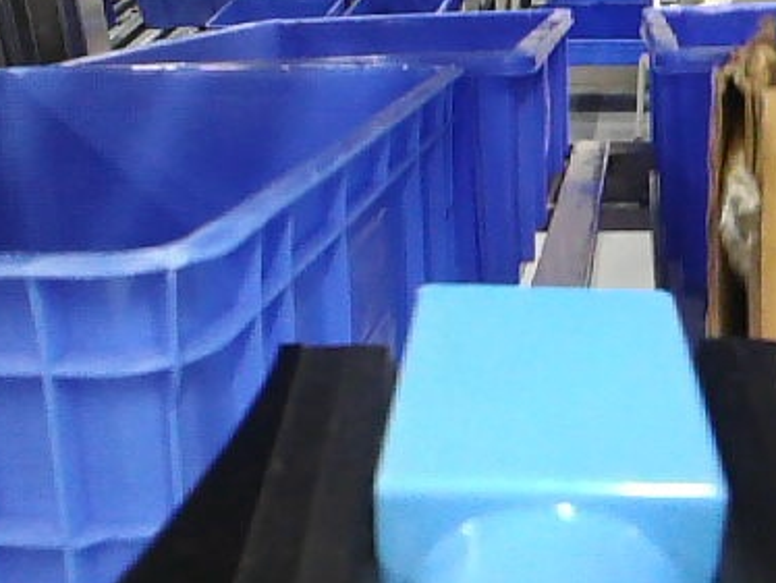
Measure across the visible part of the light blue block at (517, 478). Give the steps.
Physical size ≈ 2.9 cm
Opposite edges: (378, 478), (723, 478)
Size in the image = 723 − 378 = 345 px
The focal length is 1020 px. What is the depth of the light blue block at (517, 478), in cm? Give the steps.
Depth = focal length × physical size / size in the image = 1020 × 2.9 / 345 = 8.6 cm
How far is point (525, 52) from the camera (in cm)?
67.9
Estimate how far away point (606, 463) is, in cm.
8.9
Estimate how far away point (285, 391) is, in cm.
10.4
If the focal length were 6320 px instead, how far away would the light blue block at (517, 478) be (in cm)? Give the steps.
Depth = focal length × physical size / size in the image = 6320 × 2.9 / 345 = 53.1 cm
